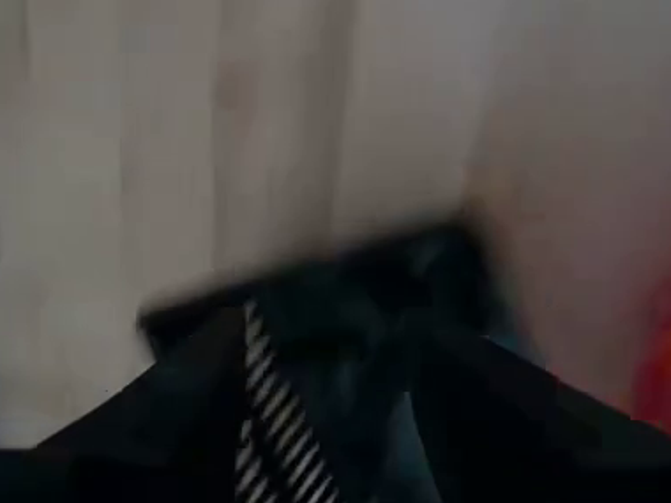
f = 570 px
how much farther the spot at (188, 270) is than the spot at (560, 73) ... 66mm
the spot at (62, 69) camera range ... 225mm
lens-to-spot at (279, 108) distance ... 199mm
